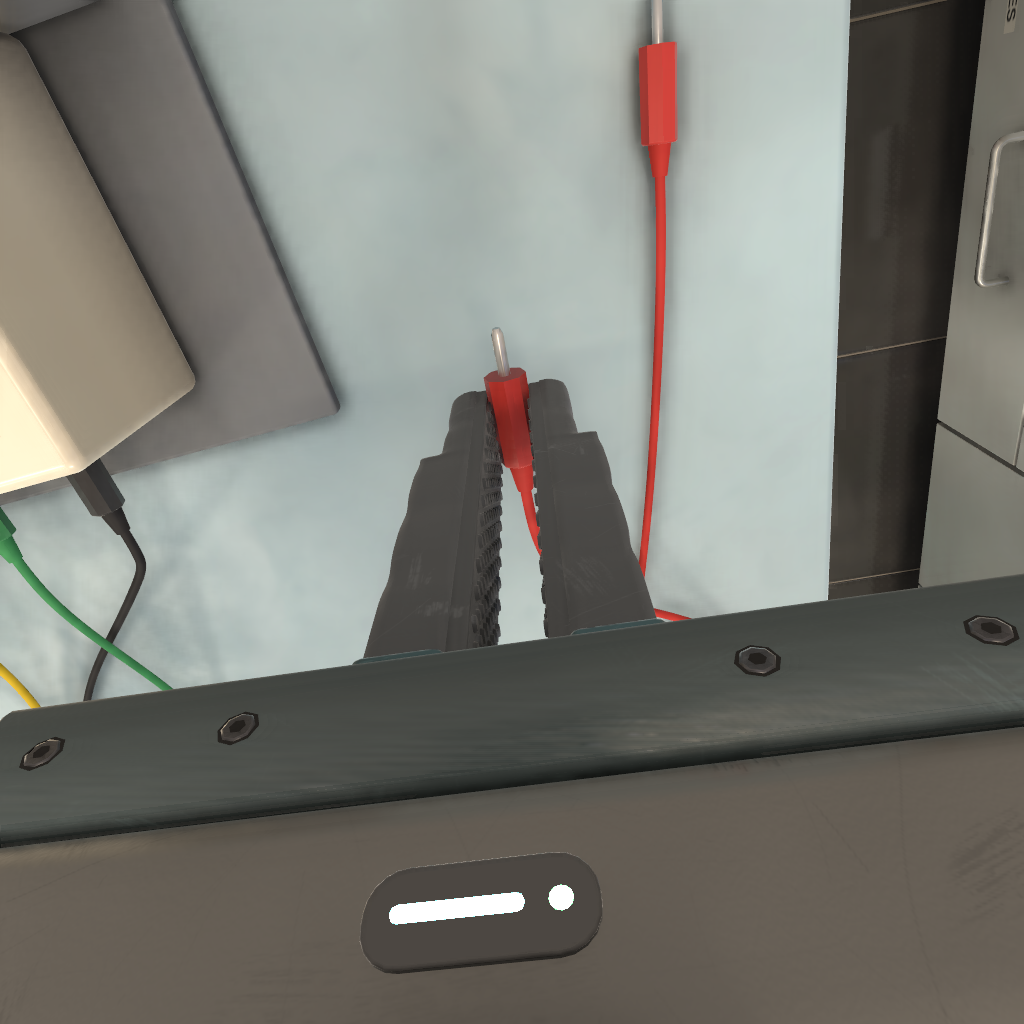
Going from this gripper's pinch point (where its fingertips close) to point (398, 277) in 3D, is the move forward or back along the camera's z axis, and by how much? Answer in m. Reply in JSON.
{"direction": "forward", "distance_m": 0.048}

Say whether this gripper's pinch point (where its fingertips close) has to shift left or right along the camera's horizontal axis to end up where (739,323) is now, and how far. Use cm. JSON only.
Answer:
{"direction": "right", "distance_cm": 8.9}

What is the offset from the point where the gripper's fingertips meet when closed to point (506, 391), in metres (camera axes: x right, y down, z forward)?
(-0.002, -0.006, -0.018)

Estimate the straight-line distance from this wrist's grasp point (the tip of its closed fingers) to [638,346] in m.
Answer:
0.088

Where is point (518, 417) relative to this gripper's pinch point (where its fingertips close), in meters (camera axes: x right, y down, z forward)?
(0.001, 0.000, -0.013)

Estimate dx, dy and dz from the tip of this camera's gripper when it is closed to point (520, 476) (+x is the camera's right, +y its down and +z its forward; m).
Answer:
(0.002, 0.017, -0.001)

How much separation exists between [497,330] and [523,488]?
5.0 cm

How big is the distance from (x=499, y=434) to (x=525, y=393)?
14mm

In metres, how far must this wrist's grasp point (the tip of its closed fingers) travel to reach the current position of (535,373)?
0.072

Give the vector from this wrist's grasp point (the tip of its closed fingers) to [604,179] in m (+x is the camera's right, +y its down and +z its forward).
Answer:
(0.032, -0.092, 0.032)

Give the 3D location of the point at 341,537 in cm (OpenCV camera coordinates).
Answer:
(-7.9, 1.2, 30.8)

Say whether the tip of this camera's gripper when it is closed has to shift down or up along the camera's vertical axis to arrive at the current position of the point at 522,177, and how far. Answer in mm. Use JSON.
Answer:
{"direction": "up", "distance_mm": 92}

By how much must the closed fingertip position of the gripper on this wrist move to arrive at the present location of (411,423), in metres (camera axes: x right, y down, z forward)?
(-0.044, -0.010, 0.076)

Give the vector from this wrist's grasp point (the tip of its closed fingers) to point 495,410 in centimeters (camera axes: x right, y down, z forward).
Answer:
(-0.6, -0.2, -1.3)

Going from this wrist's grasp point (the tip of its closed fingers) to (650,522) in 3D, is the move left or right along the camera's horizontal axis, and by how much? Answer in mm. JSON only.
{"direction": "right", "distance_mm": 62}

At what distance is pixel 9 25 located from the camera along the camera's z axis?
0.666ft

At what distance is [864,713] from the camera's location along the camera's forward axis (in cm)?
6.3

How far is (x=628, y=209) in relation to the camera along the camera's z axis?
24.3cm

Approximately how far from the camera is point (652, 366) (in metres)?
0.271
